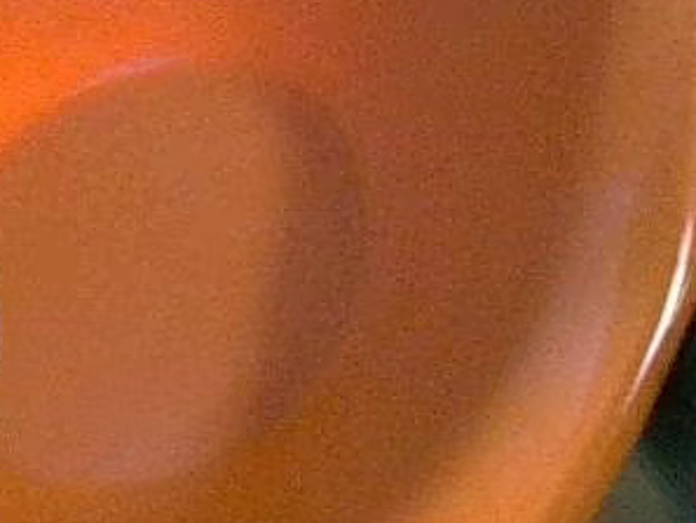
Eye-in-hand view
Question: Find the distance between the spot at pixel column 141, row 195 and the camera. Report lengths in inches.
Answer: 7.1 in.

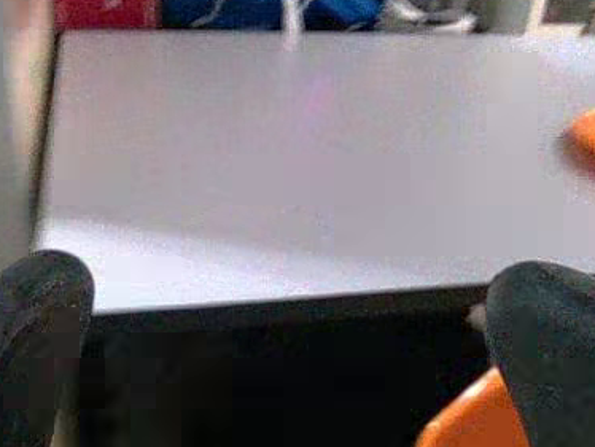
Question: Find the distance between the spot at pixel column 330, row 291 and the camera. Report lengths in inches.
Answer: 13.4 in.

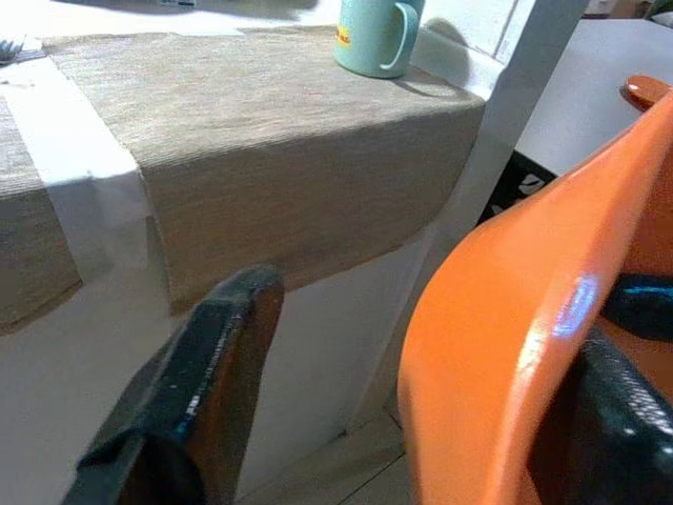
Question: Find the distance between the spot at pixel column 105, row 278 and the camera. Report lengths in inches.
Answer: 10.5 in.

